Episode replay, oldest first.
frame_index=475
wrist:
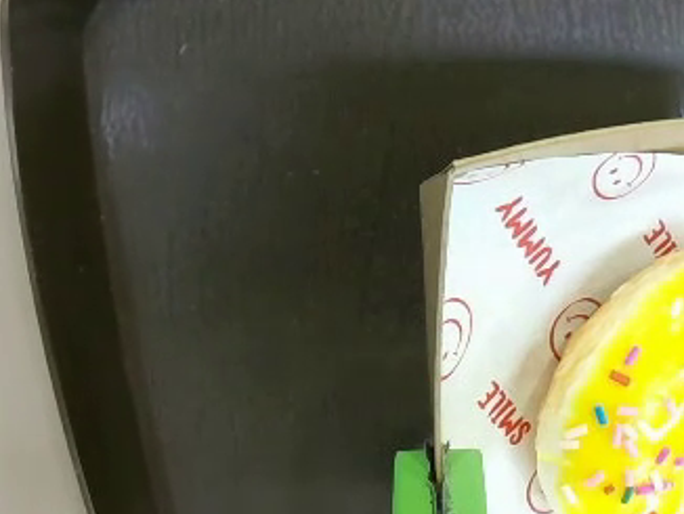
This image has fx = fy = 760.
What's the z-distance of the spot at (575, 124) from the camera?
Roughly 23.8 centimeters from the viewpoint.
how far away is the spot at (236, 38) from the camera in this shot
Roughly 23.7 centimeters.
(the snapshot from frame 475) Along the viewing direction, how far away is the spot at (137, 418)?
Depth: 27.7 centimeters.
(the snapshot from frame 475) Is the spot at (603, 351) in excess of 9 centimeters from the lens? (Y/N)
Y
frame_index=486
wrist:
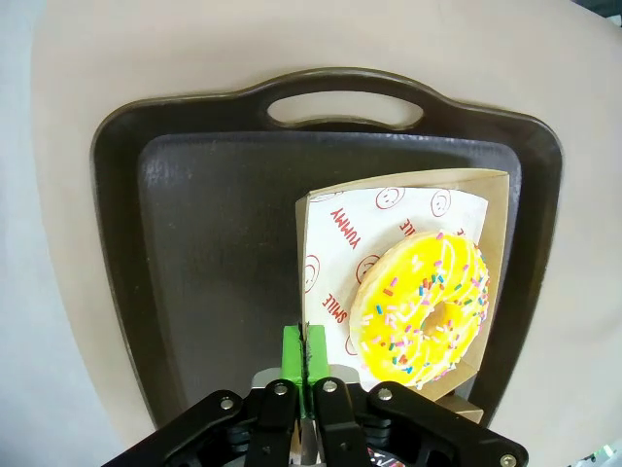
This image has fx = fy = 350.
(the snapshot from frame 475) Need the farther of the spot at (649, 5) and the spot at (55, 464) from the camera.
The spot at (55, 464) is the farther one.
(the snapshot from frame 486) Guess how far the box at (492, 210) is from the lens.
Maybe 18.1 centimeters.
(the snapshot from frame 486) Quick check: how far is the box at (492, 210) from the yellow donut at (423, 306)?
~7.0 centimeters
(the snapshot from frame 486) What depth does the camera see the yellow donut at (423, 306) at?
About 16.7 centimeters from the camera.
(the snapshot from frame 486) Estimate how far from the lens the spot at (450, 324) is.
I'd estimate 18.0 centimeters.
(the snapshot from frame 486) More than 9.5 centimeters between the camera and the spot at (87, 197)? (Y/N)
Y
